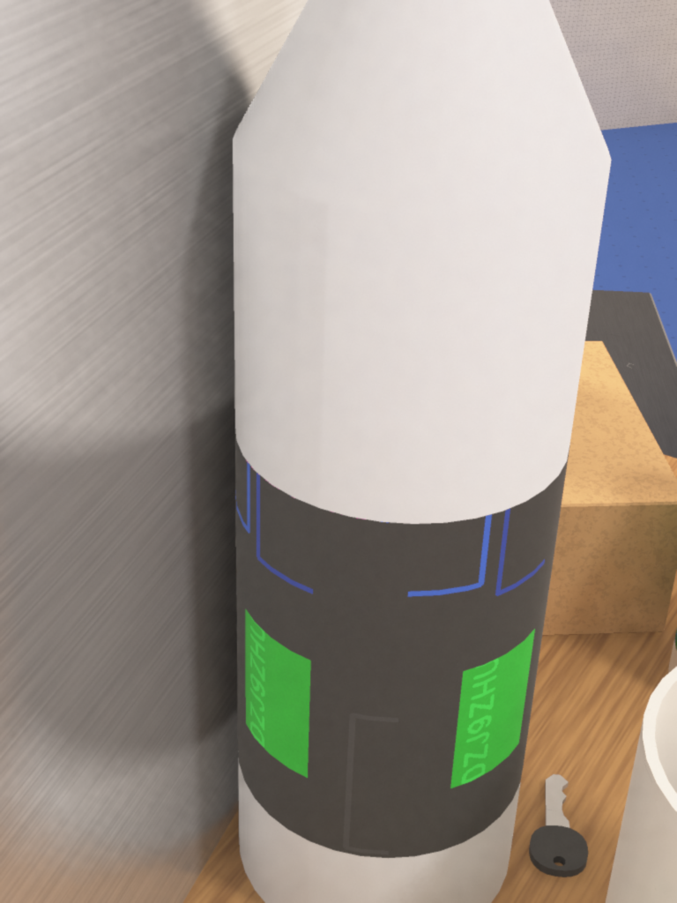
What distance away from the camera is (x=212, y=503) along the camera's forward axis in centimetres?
36.5

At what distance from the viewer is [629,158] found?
3.691 m

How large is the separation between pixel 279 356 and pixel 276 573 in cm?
6.3

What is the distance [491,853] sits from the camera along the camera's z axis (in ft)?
1.314

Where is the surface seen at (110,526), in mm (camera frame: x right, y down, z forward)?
(-52, 17, 308)

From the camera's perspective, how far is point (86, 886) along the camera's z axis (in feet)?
1.116

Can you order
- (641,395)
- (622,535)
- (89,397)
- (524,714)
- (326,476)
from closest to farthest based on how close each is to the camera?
(89,397)
(326,476)
(524,714)
(622,535)
(641,395)

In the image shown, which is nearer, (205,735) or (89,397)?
(89,397)

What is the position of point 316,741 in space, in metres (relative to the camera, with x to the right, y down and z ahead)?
(-0.006, 0.078, 0.363)

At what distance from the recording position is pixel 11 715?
11.13 inches

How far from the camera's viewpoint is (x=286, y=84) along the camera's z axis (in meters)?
0.293

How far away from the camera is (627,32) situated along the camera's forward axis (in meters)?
3.754

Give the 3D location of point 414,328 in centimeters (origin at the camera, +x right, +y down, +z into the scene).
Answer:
(1.7, -2.7, 29.2)

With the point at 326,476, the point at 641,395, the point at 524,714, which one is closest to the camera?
the point at 326,476

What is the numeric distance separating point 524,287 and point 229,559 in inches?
5.34

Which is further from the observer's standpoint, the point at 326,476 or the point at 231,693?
the point at 231,693

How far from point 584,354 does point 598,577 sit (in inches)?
4.82

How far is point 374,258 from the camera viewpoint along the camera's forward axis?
0.934ft

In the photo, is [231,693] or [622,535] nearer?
[231,693]

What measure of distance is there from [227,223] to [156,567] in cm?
8.8

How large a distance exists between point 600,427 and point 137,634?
0.265 m

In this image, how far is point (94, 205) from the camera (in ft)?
0.883
